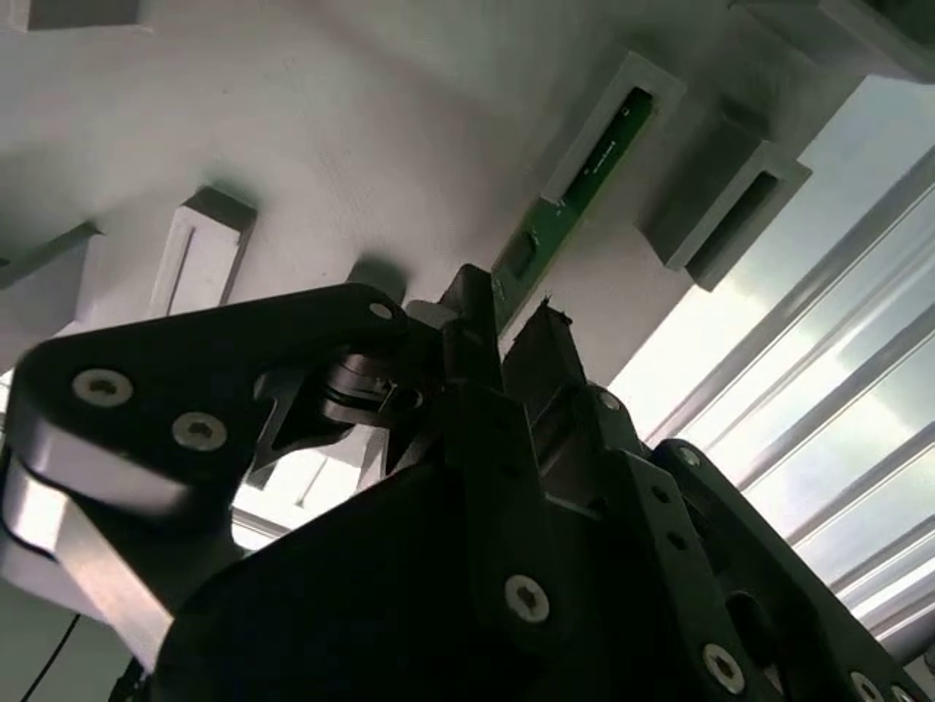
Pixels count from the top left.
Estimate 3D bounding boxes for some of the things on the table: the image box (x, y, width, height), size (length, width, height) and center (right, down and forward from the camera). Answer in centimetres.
- gray slotted block: [638, 117, 173, 174]; [3.4, 1.7, 2.4]; [6.2, -3.8, 14.5] cm

